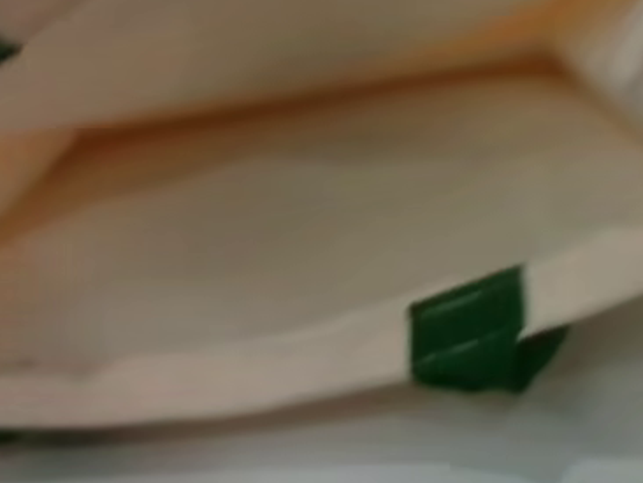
(1) Determine the distance from the point at <288, 446> to the point at <361, 473>.
[A] 2.9 cm [B] 0.7 cm [C] 6.1 cm [D] 1.4 cm
Solution: A
(2) How far off is the point at <44, 482> from whoever took this picture?
[A] 37.7 cm [B] 21.2 cm
Solution: A
(3) Estimate, in the real 3D scene, the distance from the point at <44, 482> to the point at <585, 380>.
[A] 188.8 cm [B] 18.9 cm [C] 87.7 cm [D] 40.8 cm
Solution: B
(4) Roughly how far is the point at <62, 418> from the point at <301, 413> in the actual scene?
[A] 8.4 cm [B] 5.9 cm
Solution: A
(5) I'd like the distance from the camera to the point at <301, 413>.
[A] 137.7 cm [B] 89.3 cm [C] 37.5 cm [D] 57.8 cm
Solution: C
(6) In this picture, how far from the camera is the point at <361, 473>?
[A] 64.8 cm [B] 18.7 cm [C] 34.8 cm [D] 120.6 cm
Solution: C
(7) Checking: how far is the point at <585, 380> from my camera right now?
[A] 69.2 cm [B] 35.8 cm [C] 133.8 cm
Solution: B
(8) i need the depth for the point at <624, 387>
[A] 16.5 cm [B] 35.2 cm [C] 7.8 cm
Solution: B
